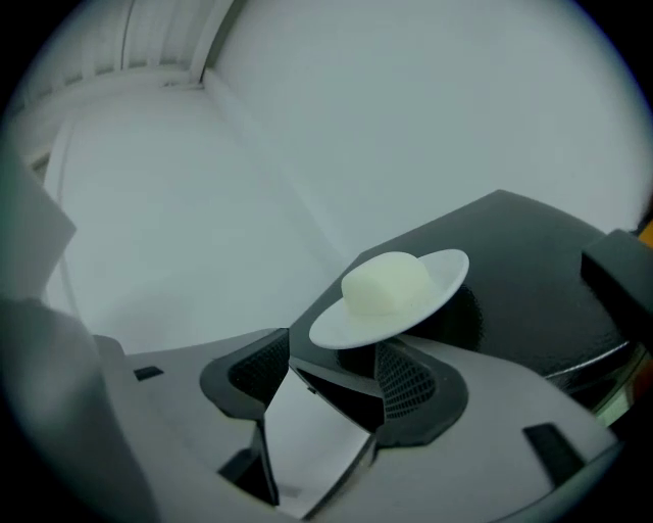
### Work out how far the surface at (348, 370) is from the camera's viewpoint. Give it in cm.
Maybe 10.2 cm.

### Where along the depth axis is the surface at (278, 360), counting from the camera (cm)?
The camera is 7.3 cm from the surface at (278, 360).

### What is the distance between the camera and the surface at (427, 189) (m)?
0.366 m, roughly.

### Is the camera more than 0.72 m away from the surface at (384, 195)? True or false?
false

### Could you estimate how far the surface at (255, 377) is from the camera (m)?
About 0.056 m.

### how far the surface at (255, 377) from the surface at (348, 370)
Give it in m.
Close to 0.074 m.

